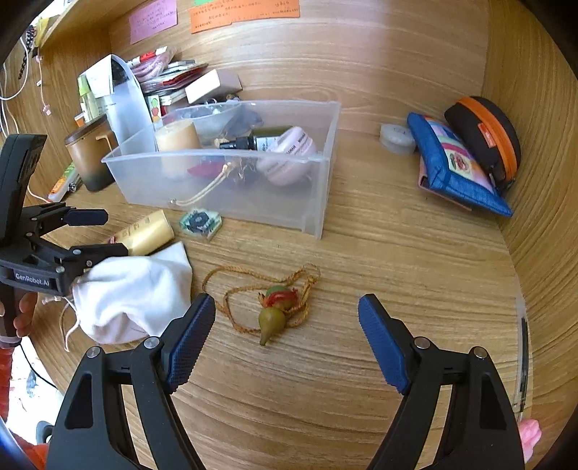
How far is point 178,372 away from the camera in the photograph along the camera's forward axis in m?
0.06

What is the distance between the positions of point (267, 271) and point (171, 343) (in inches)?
4.25

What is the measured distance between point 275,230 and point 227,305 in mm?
80

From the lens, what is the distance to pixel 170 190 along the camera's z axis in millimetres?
200

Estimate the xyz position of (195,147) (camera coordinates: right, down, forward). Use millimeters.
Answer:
(-114, -117, 249)

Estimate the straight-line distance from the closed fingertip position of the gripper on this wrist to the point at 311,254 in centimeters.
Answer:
6.1

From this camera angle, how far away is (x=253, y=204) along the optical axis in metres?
0.18

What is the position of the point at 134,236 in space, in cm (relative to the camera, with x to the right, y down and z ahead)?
(-13.2, -0.3, 16.3)

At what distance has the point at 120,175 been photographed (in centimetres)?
19.8

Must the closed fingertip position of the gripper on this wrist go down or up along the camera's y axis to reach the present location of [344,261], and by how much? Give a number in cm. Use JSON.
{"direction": "up", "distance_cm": 2.0}

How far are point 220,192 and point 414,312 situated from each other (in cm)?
18.5

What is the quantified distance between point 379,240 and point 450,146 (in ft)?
0.51

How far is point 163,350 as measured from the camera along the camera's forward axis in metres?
0.06

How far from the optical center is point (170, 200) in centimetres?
21.3

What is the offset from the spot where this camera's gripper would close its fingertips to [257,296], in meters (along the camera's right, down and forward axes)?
(-0.021, 0.004, 0.027)

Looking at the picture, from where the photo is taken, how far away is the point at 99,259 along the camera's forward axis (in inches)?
4.99

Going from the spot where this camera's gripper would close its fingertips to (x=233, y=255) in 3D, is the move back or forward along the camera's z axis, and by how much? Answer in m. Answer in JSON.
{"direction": "forward", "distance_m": 0.053}

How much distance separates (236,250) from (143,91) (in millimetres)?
332

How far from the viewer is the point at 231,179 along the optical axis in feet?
0.55

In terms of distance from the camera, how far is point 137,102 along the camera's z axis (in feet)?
0.86

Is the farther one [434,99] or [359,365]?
[434,99]

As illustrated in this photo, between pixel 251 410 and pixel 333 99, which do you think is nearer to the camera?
pixel 251 410

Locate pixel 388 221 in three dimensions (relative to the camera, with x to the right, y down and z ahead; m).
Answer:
(0.102, -0.019, 0.203)

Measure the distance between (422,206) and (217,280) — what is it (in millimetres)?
227

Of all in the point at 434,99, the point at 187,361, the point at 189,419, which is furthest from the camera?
the point at 434,99

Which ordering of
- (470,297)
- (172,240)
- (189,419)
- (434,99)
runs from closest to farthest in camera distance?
(189,419), (470,297), (172,240), (434,99)

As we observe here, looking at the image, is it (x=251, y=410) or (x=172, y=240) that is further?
(x=172, y=240)
